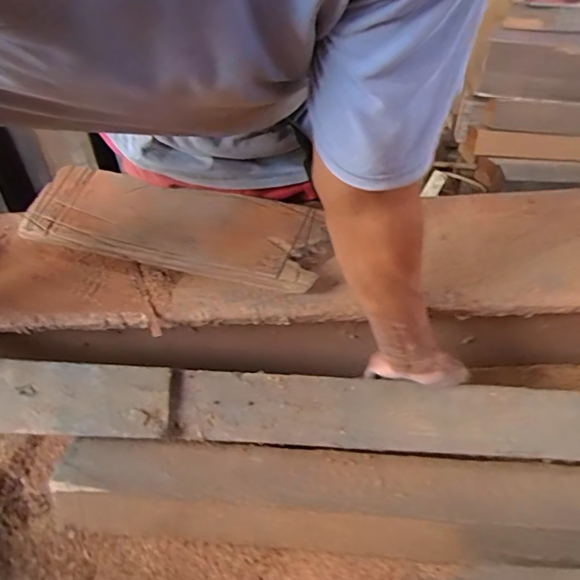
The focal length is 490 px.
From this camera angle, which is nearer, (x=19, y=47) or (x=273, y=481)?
(x=19, y=47)

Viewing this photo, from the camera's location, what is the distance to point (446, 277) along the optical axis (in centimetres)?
59.0

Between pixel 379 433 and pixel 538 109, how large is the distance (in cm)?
106.1

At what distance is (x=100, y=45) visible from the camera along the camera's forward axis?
0.803 feet

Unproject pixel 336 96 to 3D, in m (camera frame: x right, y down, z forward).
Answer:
(0.028, -0.119, 0.298)

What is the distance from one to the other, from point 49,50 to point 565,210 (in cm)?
61.0

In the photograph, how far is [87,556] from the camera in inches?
28.13

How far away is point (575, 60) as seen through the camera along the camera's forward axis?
1.21 meters

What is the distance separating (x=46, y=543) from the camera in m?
0.77

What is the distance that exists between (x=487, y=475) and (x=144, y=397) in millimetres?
444

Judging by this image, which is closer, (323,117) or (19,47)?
(19,47)

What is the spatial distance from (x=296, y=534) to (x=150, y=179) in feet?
1.58

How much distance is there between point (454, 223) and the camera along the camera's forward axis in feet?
2.07

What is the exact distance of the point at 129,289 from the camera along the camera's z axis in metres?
0.60

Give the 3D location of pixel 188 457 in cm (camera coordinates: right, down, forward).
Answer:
(-13.0, 21.4, 62.2)

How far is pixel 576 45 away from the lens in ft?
3.92

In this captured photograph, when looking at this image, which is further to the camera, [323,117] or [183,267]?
[183,267]

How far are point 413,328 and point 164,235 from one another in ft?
1.05

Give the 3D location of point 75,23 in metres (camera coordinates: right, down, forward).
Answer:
(-0.099, -0.123, 0.223)

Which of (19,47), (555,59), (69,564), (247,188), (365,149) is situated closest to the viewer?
(19,47)

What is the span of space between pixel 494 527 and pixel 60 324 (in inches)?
22.21

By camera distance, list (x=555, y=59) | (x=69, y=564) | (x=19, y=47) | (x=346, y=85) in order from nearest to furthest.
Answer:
(x=19, y=47) → (x=346, y=85) → (x=69, y=564) → (x=555, y=59)

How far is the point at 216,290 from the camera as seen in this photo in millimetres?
588
